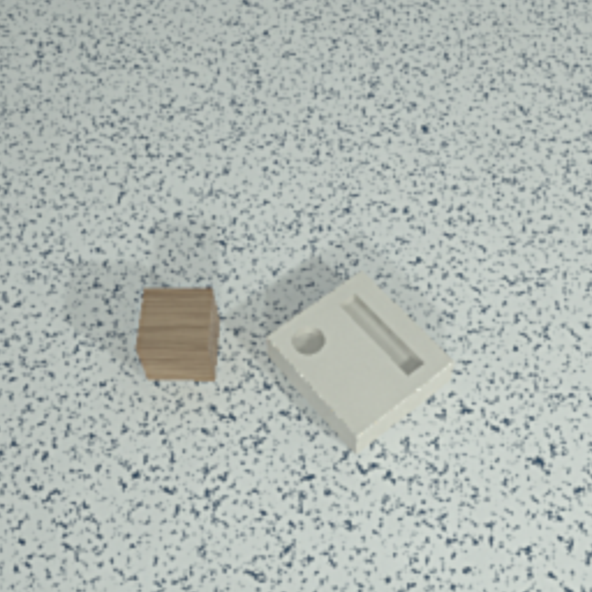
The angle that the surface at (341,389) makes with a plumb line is 90 degrees.
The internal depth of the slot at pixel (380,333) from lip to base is 0.2 inches.
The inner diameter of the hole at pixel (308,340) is 0.6 inches.
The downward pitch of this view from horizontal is 58 degrees.
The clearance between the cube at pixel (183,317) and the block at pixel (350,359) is 1.0 inches.
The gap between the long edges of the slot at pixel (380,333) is 0.4 inches.
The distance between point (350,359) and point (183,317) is 3.2 inches.
